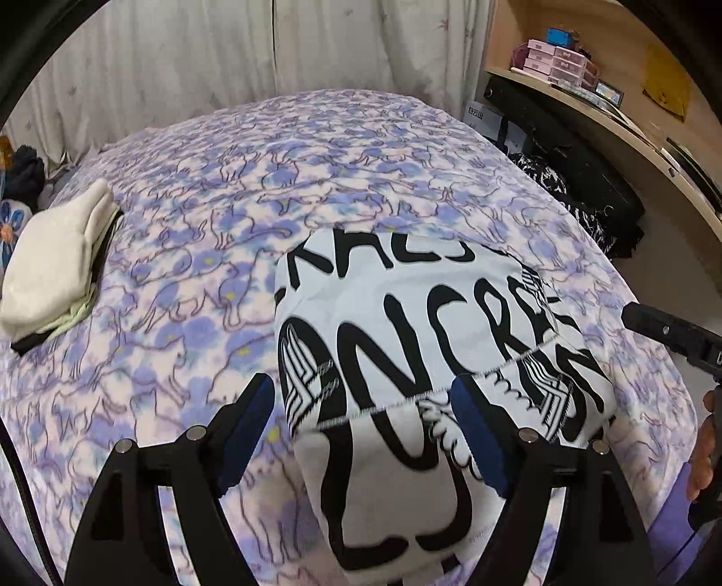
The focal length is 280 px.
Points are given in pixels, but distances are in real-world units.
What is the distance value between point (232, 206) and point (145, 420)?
346 millimetres

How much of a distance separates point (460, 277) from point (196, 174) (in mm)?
556

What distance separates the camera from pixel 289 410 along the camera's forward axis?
178 mm

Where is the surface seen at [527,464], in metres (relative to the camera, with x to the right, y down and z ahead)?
(0.045, 0.043, 0.056)

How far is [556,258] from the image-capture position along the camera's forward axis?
381 millimetres

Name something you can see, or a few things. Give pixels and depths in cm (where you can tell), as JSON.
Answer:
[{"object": "shirt", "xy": [433, 361], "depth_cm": 20.5}, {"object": "bench", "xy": [600, 122]}, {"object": "bed", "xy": [270, 189], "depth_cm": 44.0}]

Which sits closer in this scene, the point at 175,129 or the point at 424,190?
the point at 424,190

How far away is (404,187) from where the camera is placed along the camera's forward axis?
18.20 inches

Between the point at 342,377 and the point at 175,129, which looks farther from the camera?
the point at 175,129

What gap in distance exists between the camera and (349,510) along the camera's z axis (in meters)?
0.129

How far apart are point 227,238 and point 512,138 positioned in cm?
107.1

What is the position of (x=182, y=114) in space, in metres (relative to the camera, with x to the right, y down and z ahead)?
(-0.752, -0.818, 0.793)

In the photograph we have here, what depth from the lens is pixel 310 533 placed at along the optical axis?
0.552ft

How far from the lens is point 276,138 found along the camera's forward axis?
0.563 meters

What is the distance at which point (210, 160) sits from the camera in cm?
50.2

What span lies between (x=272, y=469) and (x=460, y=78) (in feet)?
4.467

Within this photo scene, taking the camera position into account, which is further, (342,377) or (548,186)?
(548,186)

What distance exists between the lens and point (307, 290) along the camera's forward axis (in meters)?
0.226
